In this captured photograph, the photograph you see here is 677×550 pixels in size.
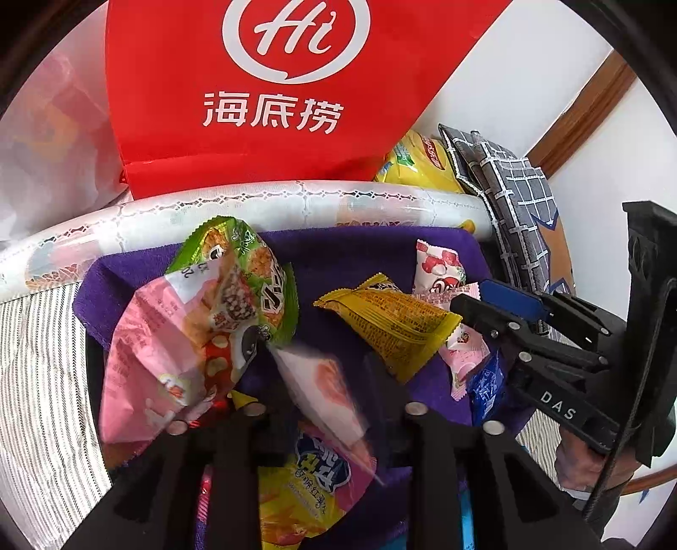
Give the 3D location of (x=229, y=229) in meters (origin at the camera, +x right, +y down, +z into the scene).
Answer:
(-0.053, -0.032, 0.121)

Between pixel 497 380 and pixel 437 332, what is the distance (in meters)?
0.098

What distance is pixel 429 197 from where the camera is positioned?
0.218 metres

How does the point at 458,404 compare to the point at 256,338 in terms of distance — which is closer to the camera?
the point at 256,338

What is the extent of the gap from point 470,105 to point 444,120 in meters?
0.055

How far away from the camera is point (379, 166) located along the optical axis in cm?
21.7

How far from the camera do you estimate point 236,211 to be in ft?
0.479

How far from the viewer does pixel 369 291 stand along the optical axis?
0.551 feet

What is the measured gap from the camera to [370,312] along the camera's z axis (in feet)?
0.512

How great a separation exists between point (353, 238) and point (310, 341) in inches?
3.21

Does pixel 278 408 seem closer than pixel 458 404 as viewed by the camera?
Yes

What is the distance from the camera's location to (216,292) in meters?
0.082

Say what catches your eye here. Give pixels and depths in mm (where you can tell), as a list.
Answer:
- pink-and-white packet (322, 381)
- pink-and-yellow packet (313, 478): 89 mm

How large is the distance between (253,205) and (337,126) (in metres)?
0.086

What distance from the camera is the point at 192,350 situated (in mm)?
77

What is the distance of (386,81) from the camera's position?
0.129 m

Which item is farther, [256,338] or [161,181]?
[161,181]

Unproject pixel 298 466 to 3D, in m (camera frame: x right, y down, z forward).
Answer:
(-0.014, 0.069, 0.086)
